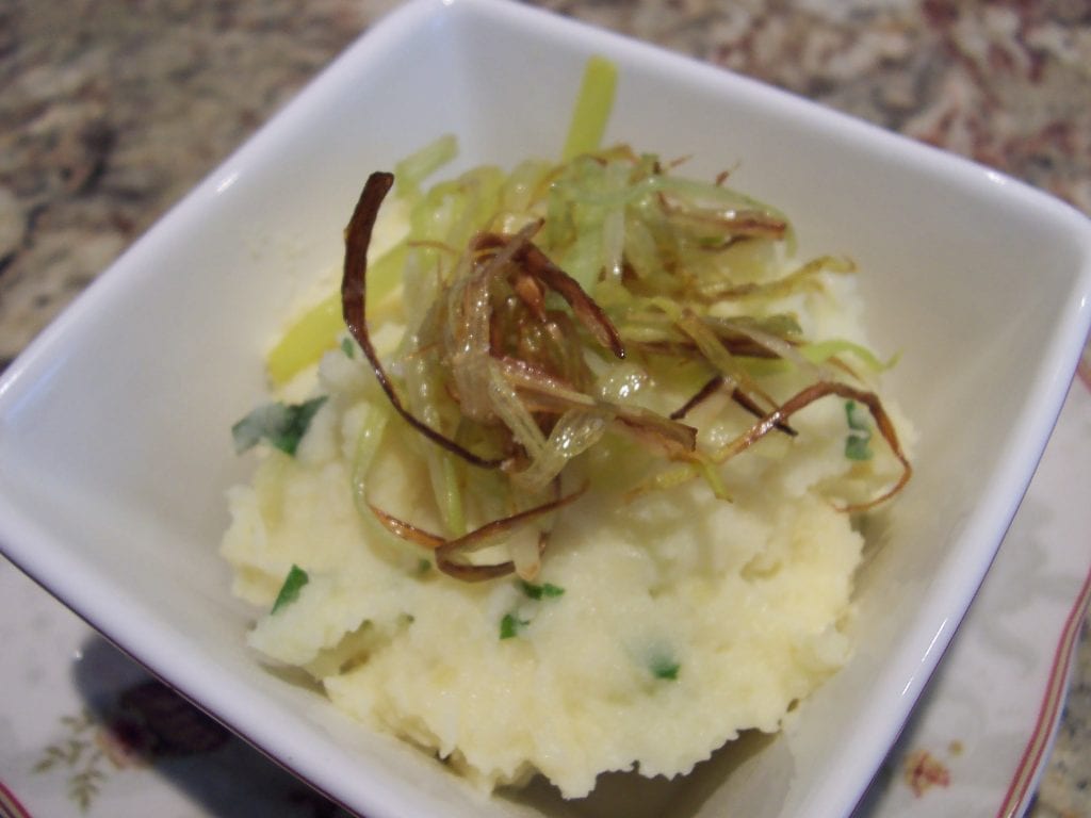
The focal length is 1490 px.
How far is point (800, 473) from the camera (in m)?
0.18
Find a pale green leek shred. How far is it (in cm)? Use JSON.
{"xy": [591, 108], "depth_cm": 21.9}
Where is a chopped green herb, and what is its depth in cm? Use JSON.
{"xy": [276, 425], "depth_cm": 19.8}
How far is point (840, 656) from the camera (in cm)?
17.2
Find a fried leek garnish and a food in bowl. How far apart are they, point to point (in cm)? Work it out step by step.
Fried leek garnish: at (589, 341), depth ~ 17.8 cm
Food in bowl: at (565, 467), depth ~ 17.6 cm
Difference in the image plane ~ 1.5 cm
Depth difference = 17.8 - 17.6 = 0.2 cm
Total distance = sqrt(difference in the image plane**2 + depth difference**2) = sqrt(1.5**2 + 0.2**2) = 1.5 cm
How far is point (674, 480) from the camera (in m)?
0.17
